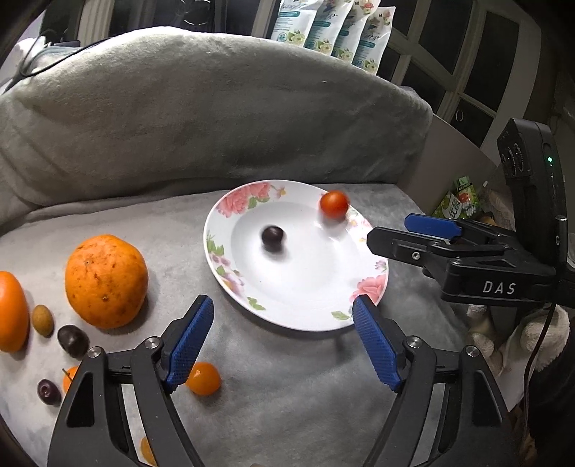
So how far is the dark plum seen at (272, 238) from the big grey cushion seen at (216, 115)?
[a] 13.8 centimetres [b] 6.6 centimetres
[a] 13.8 centimetres
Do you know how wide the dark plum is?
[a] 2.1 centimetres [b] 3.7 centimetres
[a] 2.1 centimetres
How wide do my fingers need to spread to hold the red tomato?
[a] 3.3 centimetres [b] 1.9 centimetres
[a] 3.3 centimetres
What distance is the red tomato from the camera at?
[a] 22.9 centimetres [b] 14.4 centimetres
[a] 22.9 centimetres
